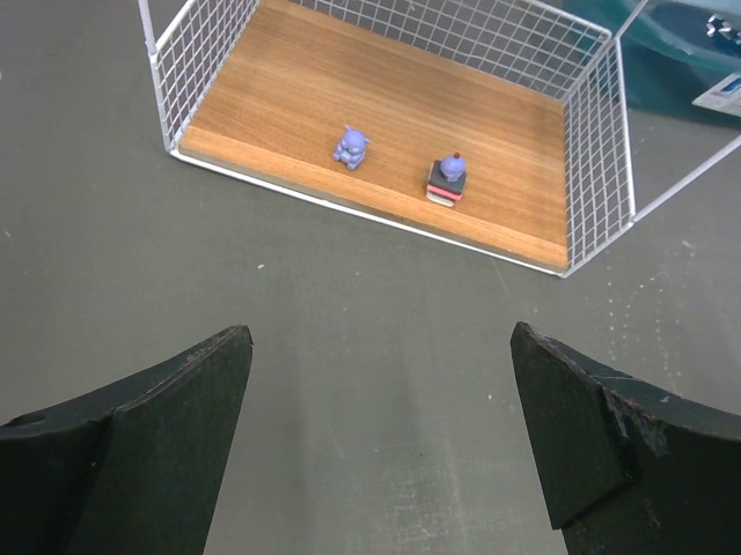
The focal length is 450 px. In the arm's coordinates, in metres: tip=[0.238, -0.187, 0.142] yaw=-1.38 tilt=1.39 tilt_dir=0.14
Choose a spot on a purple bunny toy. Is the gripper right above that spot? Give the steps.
Purple bunny toy: at (351, 149)
Spot straight below the gripper: (320, 417)
Gap right in the picture: about 0.005 m
Gap up in the picture: about 0.173 m
Picture right, in the arm's axes = (cos(yaw), sin(yaw)) = (cos(-1.38), sin(-1.38)) = (0.190, -0.982)
Picture up, in the arm's axes = (-sin(yaw), cos(yaw)) = (0.982, 0.190)
Move = gap right * picture right + gap up * picture up = 0.005 * (0.190, -0.982) + 0.173 * (0.982, 0.190) = (0.171, 0.028) m
Goal = tip + move = (0.238, -0.187) + (0.171, 0.028) = (0.409, -0.159) m
Distance to move = sqrt(0.171^2 + 0.028^2) = 0.173 m
Lined up (within 0.02 m)? 0.173 >= 0.02, so no
